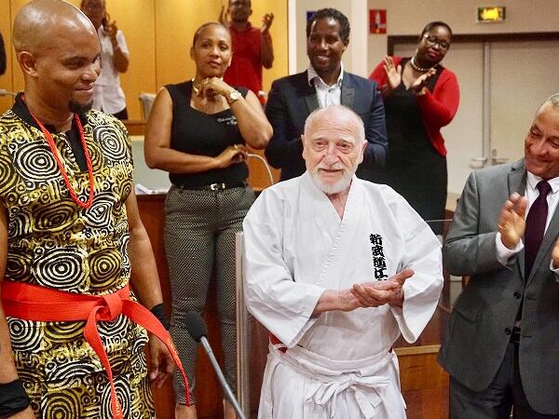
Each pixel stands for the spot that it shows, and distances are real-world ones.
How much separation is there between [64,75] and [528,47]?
6.54 m

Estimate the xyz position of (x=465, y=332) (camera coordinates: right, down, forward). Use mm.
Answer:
(548, 364, 2342)

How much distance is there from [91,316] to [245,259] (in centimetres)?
56

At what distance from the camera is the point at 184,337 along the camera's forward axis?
318 centimetres

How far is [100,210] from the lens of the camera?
5.90ft

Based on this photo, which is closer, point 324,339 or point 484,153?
point 324,339

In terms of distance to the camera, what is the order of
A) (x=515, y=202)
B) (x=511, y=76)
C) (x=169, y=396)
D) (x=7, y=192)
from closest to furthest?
(x=7, y=192), (x=515, y=202), (x=169, y=396), (x=511, y=76)

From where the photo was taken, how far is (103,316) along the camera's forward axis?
180cm

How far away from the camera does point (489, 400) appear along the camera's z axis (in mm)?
2291

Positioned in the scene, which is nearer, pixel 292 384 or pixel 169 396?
pixel 292 384

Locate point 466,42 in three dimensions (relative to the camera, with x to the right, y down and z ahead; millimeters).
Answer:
(1749, -1566, 7443)

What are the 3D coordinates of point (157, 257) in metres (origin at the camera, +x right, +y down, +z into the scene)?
(-0.51, 0.20, 3.32)

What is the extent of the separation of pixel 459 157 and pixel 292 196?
5.65 meters

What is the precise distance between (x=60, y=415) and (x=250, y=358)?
1033mm

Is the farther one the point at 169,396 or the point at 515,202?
the point at 169,396

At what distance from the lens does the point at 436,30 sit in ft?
12.2

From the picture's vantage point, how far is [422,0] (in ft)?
24.0

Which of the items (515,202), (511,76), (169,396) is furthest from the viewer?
(511,76)

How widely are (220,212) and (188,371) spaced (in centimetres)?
66

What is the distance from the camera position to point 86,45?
1.73 m

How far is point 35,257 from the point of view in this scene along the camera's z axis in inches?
68.2

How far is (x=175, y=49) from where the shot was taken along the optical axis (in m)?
8.48

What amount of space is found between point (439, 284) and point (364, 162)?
115 cm
